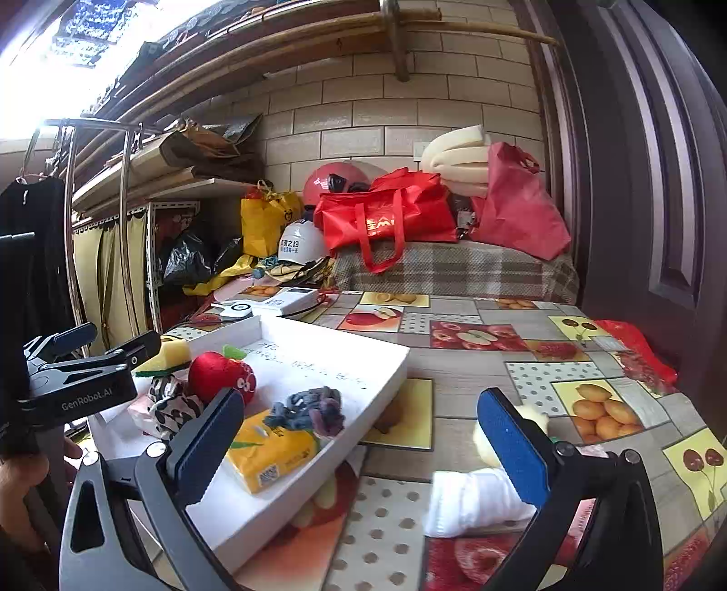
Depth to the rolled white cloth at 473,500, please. 12.7 centimetres
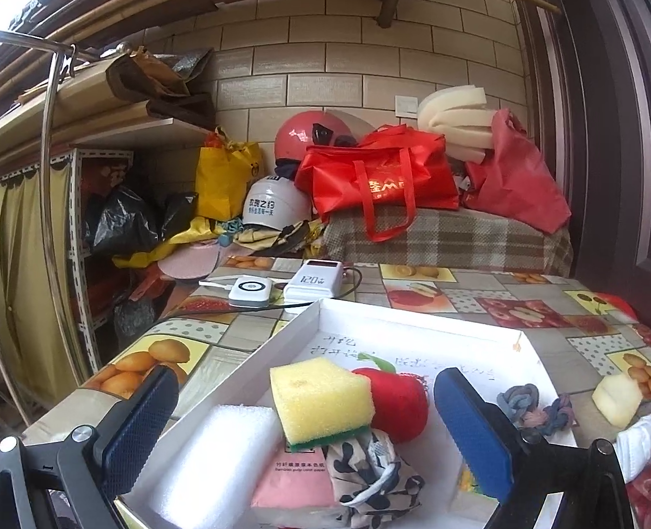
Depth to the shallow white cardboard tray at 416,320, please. 32.3 centimetres
